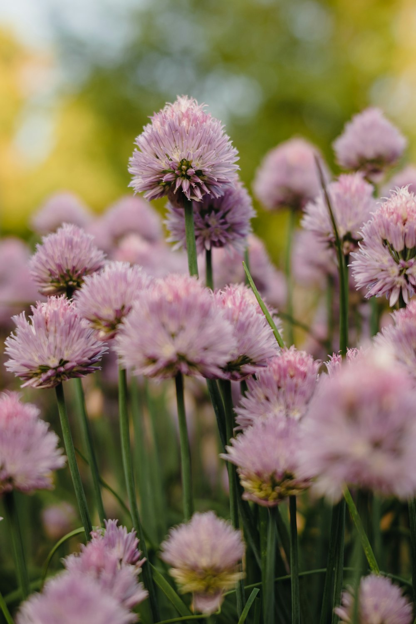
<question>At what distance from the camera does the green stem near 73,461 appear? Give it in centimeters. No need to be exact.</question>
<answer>28 centimeters.</answer>
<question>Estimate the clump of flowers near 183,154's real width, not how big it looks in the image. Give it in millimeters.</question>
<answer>34 millimeters.</answer>
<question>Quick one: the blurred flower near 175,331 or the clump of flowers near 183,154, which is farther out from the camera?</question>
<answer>The clump of flowers.</answer>
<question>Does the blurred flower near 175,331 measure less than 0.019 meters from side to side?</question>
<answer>No.</answer>
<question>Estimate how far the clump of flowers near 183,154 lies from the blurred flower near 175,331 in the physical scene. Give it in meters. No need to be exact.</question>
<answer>0.08 meters.</answer>
